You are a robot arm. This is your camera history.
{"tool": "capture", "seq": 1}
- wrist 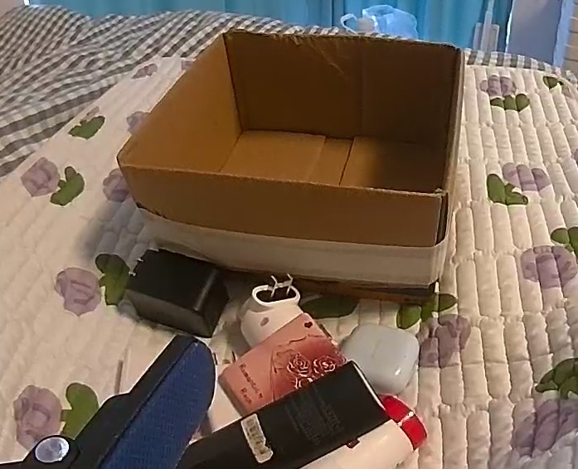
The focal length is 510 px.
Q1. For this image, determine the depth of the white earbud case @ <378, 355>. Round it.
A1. The scene depth at the white earbud case @ <378, 355> is 31 cm.

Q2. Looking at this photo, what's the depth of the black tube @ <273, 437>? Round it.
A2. The depth of the black tube @ <273, 437> is 25 cm.

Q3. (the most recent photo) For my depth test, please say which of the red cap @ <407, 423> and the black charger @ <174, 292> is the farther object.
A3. Measured from the camera, the farther of the red cap @ <407, 423> and the black charger @ <174, 292> is the black charger.

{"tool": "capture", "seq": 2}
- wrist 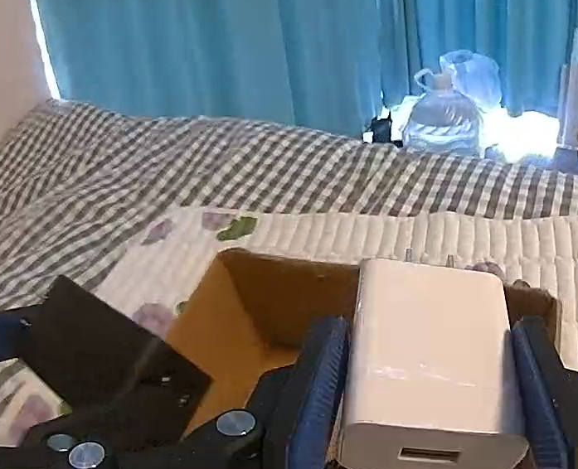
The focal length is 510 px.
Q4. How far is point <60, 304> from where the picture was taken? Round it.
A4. The scene depth at point <60, 304> is 17 cm.

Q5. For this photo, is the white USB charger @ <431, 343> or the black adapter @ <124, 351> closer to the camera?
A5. The white USB charger @ <431, 343> and the black adapter @ <124, 351> differ in depth, and the closer of them is the white USB charger.

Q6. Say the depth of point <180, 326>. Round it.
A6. Point <180, 326> sits 31 cm from the camera.

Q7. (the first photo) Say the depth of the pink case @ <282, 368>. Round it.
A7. From the lens, the pink case @ <282, 368> is about 29 cm away.

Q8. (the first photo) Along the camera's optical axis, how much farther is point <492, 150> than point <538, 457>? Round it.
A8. The depth of point <492, 150> minus the depth of point <538, 457> comes out to 25 cm.

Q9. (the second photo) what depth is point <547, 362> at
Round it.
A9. Measured from the camera, point <547, 362> is 9 cm away.

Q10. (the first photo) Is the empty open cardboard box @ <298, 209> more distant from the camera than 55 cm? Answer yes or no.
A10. no

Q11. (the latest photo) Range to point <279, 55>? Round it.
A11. The distance between the lens and point <279, 55> is 156 cm.

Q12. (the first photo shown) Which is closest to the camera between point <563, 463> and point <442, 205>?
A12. Of the two, point <563, 463> and point <442, 205>, the one nearest the camera is point <563, 463>.

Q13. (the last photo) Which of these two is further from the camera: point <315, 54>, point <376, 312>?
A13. When point <315, 54> and point <376, 312> are compared by camera distance, the farther is point <315, 54>.

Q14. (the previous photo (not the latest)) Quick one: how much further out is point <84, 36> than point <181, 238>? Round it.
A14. Point <84, 36> is more remote from the camera than point <181, 238> by 43 cm.

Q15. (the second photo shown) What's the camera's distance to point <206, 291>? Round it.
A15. The estimated depth of point <206, 291> from the camera is 33 cm.

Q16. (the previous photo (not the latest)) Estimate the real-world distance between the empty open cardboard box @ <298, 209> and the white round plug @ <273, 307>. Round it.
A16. The distance of the empty open cardboard box @ <298, 209> from the white round plug @ <273, 307> is about 7 cm.

